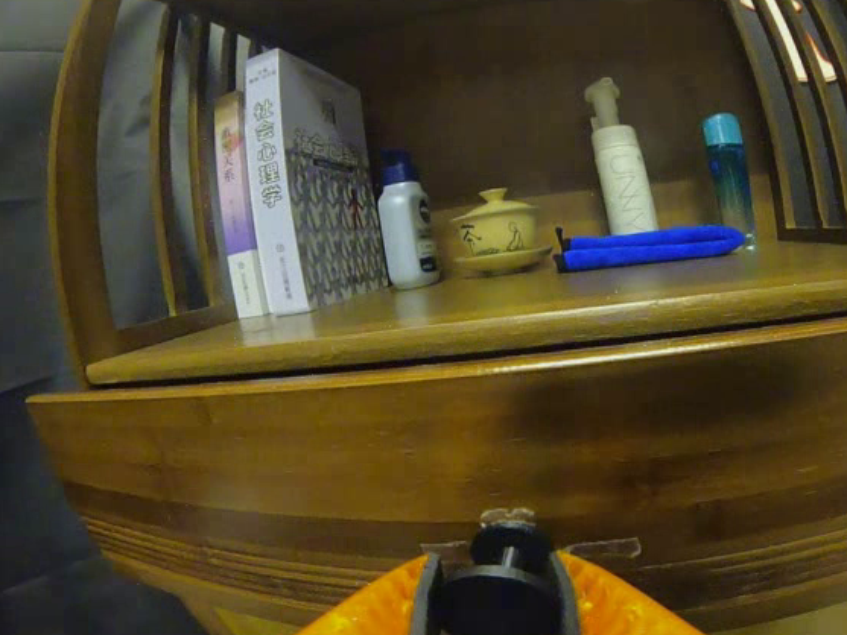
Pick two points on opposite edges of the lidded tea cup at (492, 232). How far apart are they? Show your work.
Real size ≈ 7.0 cm
Edge pixels: (455, 235), (537, 229)
Size in the image = √((537 − 455)² + (235 − 229)²) = 82 px
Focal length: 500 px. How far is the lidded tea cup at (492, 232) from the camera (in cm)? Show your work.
Distance = focal length × real size / size in the image = 500 × 7.0 / 82 = 42.7 cm
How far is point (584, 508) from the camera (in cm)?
15.7
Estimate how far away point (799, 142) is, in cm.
36.2
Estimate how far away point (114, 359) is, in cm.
24.8
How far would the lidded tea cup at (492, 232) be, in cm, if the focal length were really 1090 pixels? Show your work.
Distance = focal length × real size / size in the image = 1090 × 7.0 / 82 = 93.0 cm
